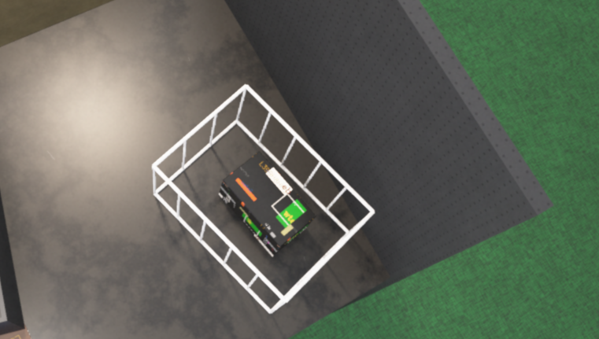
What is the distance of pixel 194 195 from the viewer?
3.517 ft

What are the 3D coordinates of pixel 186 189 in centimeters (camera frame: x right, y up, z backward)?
(-16.6, -3.0, -107.2)

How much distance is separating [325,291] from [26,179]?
0.460 meters

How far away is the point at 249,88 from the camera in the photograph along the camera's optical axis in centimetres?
98.4

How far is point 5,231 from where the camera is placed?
0.994 m

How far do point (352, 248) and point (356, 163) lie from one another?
0.157m

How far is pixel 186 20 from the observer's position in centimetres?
115.2

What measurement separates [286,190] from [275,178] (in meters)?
0.022

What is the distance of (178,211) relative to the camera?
3.348 ft

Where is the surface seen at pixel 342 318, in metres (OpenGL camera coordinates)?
(0.113, -0.389, -1.893)

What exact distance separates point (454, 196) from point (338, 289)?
0.330m

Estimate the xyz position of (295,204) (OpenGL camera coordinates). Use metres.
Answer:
(-0.006, -0.048, -1.014)

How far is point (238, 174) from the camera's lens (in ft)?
3.320

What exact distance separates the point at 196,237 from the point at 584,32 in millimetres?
1700

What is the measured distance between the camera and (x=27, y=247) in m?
1.008

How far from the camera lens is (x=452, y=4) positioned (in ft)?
7.331

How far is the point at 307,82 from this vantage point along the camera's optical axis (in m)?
1.021
